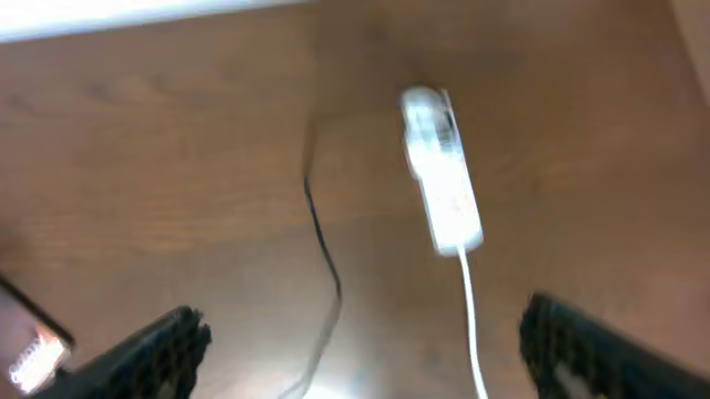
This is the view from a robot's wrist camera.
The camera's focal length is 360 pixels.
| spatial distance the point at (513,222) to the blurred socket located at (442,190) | 11 cm |
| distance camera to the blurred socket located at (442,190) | 47 cm |
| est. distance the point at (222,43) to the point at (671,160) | 67 cm |
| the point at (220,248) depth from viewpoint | 49 cm |
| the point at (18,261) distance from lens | 48 cm |
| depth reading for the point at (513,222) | 49 cm |
